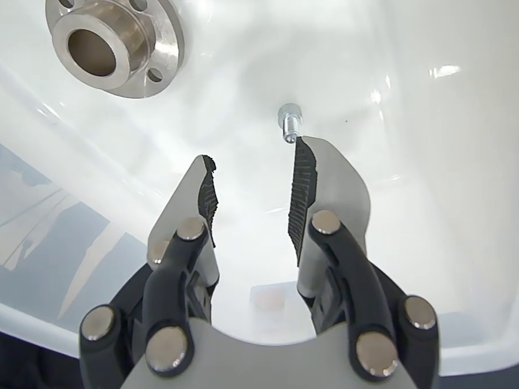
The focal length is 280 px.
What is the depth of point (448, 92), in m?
0.13
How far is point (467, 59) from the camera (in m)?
0.12
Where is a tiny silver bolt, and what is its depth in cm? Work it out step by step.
Location: (289, 121)
Edge pixels: (290, 103), (290, 143)
Size in the image = 143 - 103 = 40 px
Physical size: about 2.0 cm
Depth = focal length * physical size / size in the image = 280 * 2.0 / 40 = 14.0 cm
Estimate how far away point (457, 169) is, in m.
0.16
